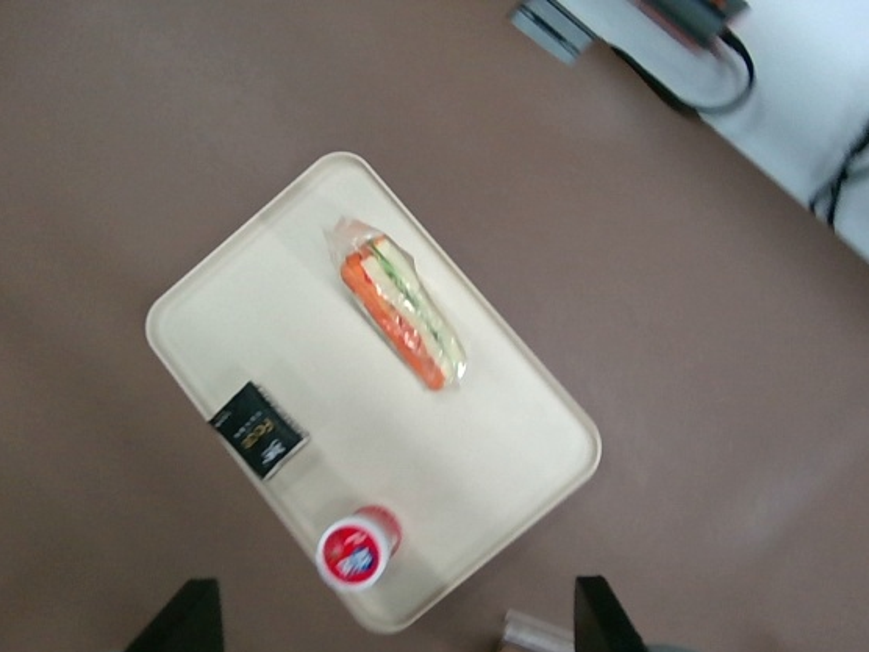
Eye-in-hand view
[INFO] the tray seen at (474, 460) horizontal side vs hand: Right
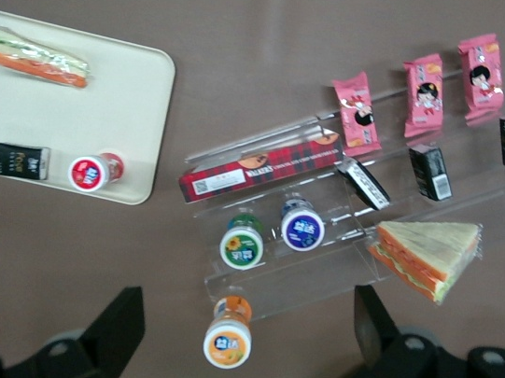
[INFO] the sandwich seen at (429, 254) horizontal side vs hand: Right
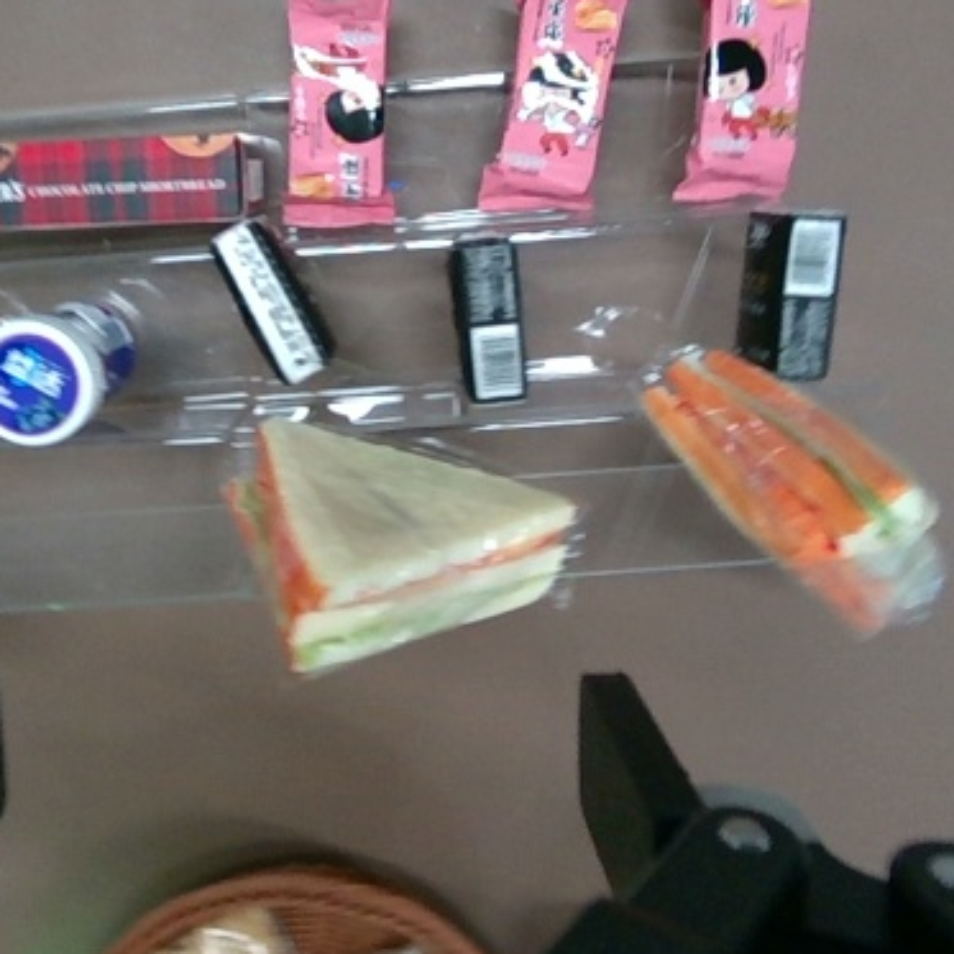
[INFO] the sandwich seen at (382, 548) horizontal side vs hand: Right
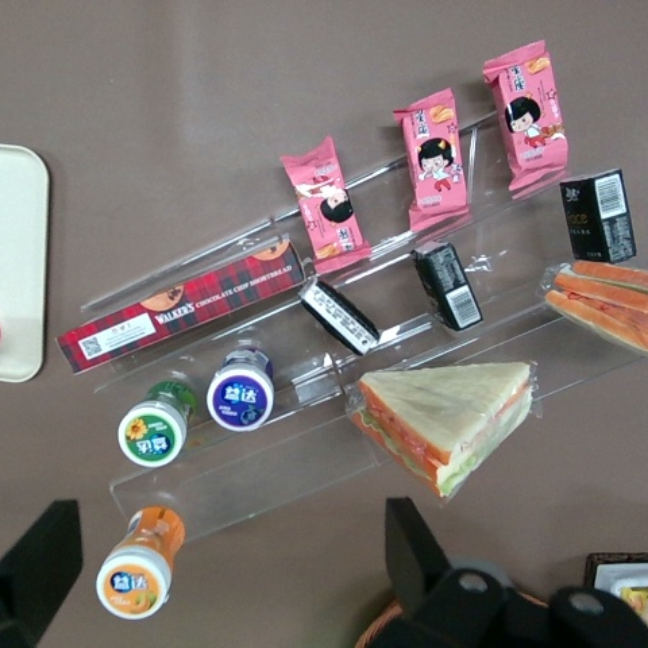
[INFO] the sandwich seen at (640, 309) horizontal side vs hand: Right
